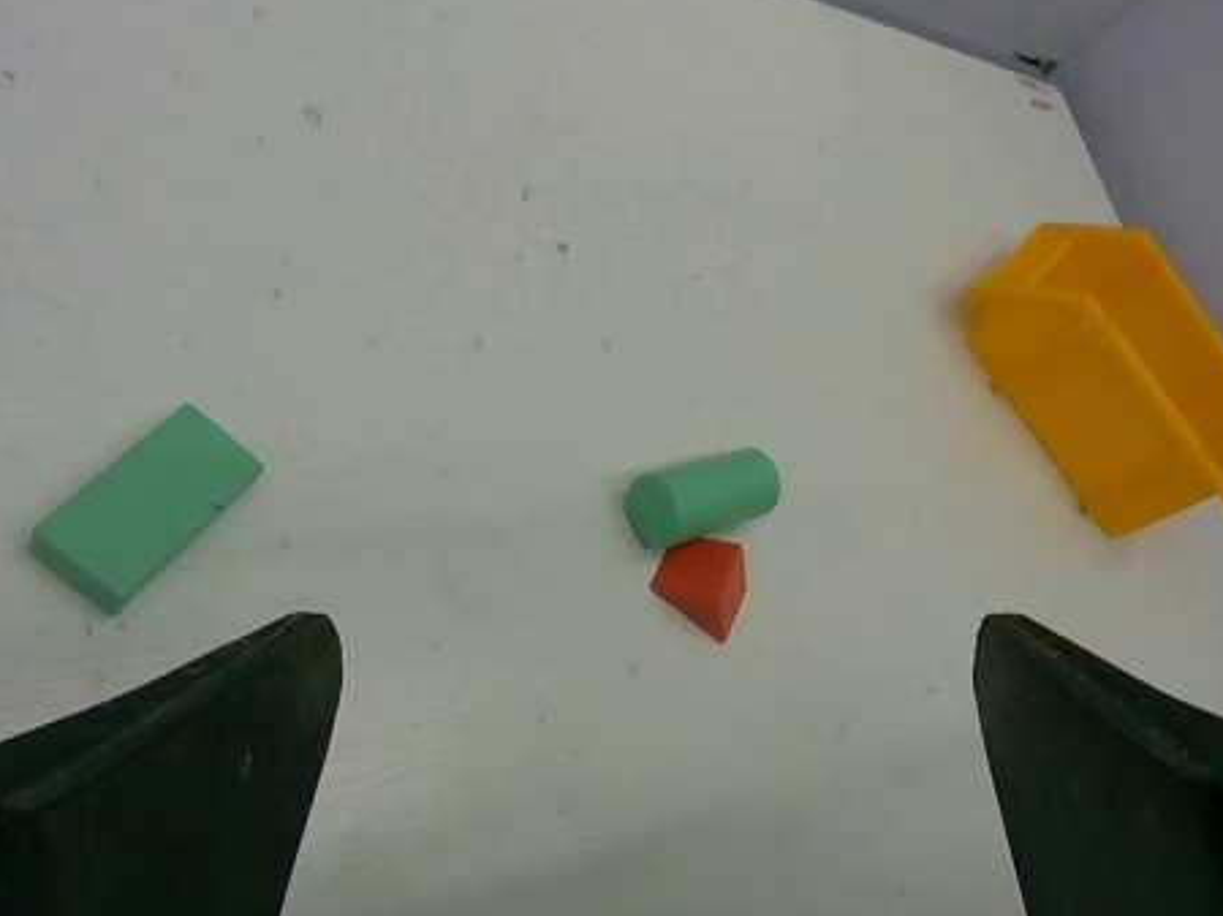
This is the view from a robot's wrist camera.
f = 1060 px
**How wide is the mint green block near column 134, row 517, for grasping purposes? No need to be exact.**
Roughly 30 millimeters.

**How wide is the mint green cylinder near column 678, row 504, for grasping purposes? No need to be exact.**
Roughly 26 millimeters.

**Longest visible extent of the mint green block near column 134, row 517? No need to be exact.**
Around 60 millimeters, longest side.

